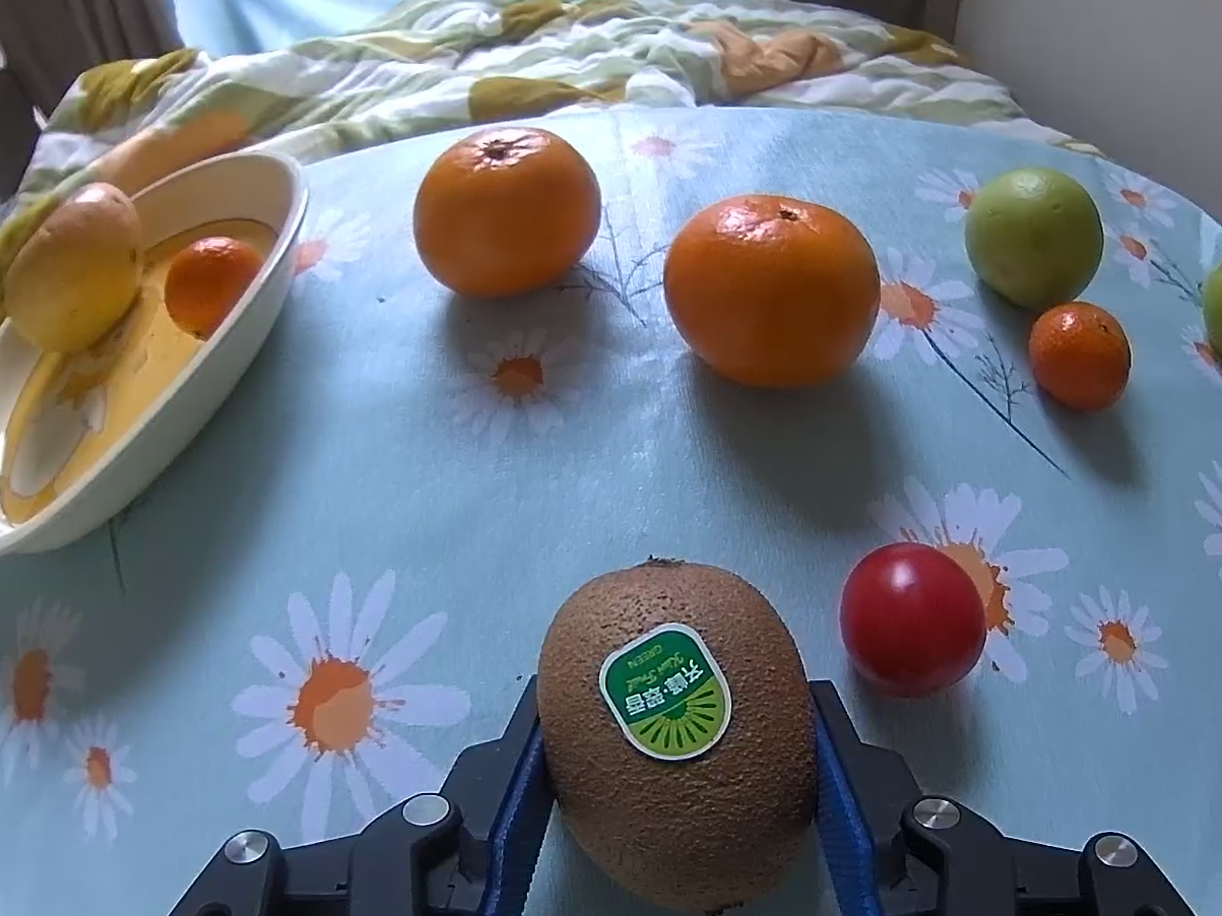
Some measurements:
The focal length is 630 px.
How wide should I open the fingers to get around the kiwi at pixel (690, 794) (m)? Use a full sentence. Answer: Width-wise, the kiwi at pixel (690, 794) comes in at 0.044 m.
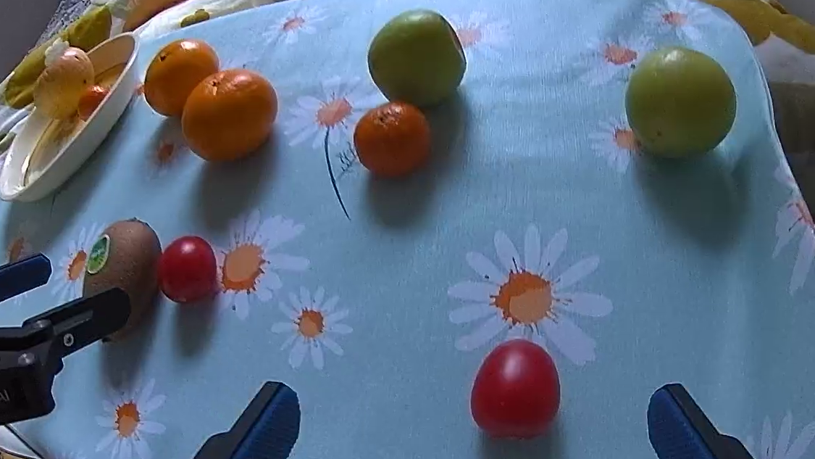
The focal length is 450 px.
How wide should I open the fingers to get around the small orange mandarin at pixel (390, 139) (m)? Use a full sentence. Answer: Width-wise, the small orange mandarin at pixel (390, 139) comes in at 0.035 m.
